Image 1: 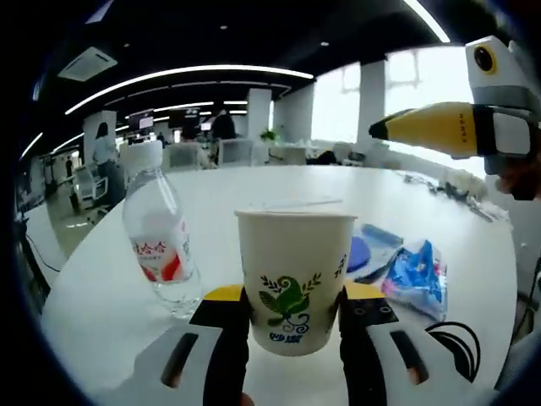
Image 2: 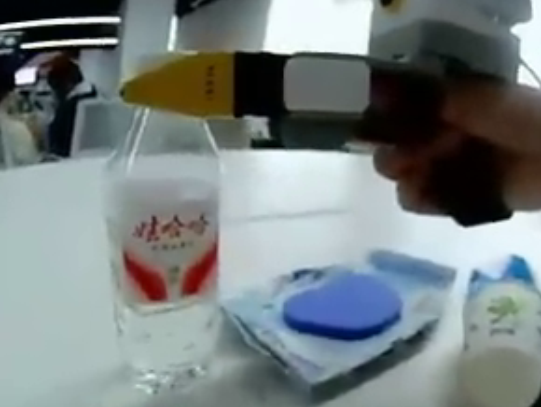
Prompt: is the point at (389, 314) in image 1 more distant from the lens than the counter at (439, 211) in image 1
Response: no

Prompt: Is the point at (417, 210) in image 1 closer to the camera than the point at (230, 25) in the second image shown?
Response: yes

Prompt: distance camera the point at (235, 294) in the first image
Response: around 8.9 centimeters

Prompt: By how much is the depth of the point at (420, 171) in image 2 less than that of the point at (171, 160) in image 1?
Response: 163.9 centimeters

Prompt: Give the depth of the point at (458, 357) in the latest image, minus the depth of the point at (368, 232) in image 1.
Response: -6.8 centimeters

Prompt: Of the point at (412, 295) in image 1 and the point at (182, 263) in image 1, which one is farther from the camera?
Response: the point at (412, 295) in image 1

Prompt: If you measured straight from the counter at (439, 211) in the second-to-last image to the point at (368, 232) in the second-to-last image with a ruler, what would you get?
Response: around 44.7 centimeters

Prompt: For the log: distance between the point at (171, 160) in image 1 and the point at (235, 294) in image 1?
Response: around 234.8 centimeters

